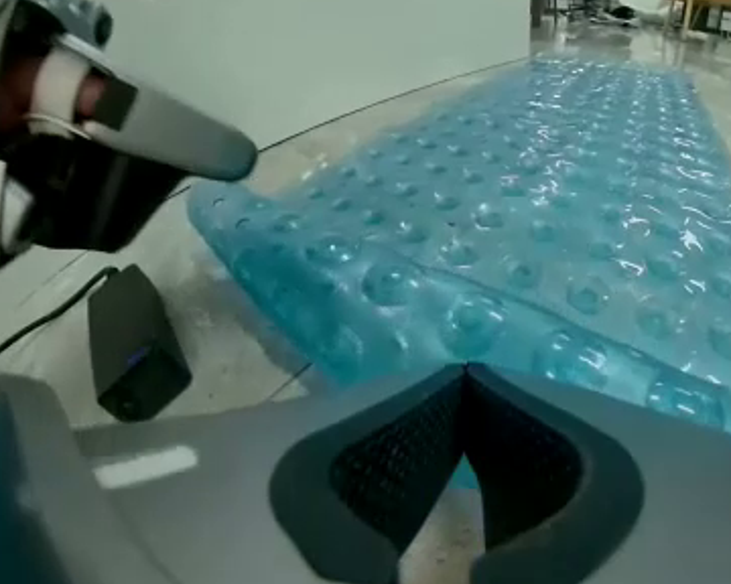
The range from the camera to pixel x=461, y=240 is 0.209 m.
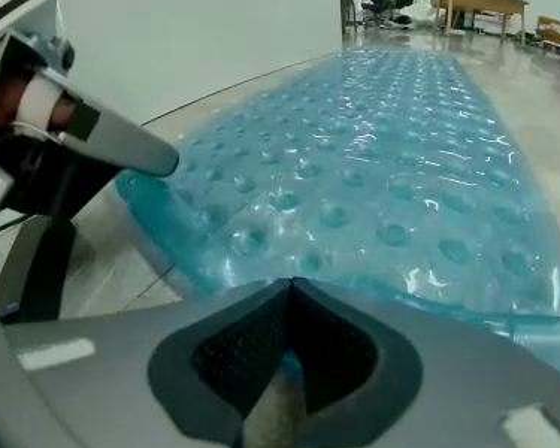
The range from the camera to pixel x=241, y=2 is 0.352 m.
